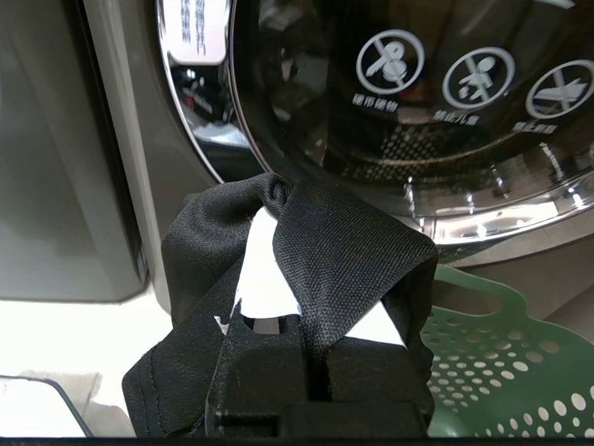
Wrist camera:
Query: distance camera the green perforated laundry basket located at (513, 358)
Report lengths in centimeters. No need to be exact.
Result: 57 centimeters.
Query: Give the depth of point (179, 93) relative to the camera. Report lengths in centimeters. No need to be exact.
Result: 35 centimeters.
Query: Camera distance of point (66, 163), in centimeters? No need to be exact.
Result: 47 centimeters.
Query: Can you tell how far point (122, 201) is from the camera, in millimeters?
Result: 554 millimeters.
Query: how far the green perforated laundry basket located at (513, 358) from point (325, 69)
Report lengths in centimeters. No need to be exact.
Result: 47 centimeters.
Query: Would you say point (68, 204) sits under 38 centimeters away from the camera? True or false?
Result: False.
